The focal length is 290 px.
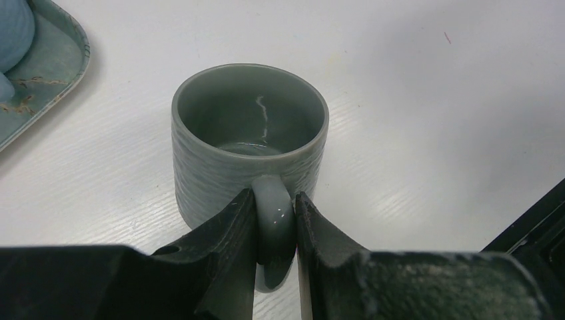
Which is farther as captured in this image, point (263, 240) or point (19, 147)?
point (19, 147)

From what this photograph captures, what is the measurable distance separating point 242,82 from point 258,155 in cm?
5.6

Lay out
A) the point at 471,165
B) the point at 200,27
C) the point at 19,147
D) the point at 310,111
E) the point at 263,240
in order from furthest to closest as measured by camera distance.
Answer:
1. the point at 471,165
2. the point at 200,27
3. the point at 19,147
4. the point at 310,111
5. the point at 263,240

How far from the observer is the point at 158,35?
0.262m

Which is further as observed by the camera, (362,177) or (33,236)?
(362,177)

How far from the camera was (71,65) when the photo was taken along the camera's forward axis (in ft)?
0.771

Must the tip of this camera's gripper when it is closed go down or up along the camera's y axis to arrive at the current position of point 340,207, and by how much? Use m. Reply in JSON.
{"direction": "down", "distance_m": 0.023}

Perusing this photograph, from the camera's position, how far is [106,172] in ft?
0.743

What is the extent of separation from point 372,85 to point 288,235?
231 millimetres

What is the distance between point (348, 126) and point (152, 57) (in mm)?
192

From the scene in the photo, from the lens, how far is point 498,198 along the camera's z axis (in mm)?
305

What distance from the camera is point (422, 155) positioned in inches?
11.64

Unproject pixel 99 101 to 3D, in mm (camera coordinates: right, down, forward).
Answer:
(-155, -52, 238)

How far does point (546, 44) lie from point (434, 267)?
0.505 meters

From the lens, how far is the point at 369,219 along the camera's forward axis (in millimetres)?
266

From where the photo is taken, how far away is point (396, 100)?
0.304 m

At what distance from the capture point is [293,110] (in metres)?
0.198

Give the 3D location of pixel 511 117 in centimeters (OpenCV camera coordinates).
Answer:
(26.4, -5.4, 33.5)

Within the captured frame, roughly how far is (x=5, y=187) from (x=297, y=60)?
0.260m

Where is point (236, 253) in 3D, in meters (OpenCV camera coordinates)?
(-0.015, 0.028, 0.090)

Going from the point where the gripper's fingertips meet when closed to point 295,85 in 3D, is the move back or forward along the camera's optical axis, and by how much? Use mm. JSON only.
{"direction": "forward", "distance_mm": 41}

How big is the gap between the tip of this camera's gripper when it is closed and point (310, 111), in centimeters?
6.6

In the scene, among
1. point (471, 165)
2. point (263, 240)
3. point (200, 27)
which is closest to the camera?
point (263, 240)

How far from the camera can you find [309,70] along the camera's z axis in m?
0.289

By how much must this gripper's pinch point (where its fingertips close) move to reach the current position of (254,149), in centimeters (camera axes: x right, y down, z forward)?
(-1.9, -2.7, 7.2)

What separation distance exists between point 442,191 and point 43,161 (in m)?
0.352

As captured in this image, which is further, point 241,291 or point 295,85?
point 295,85
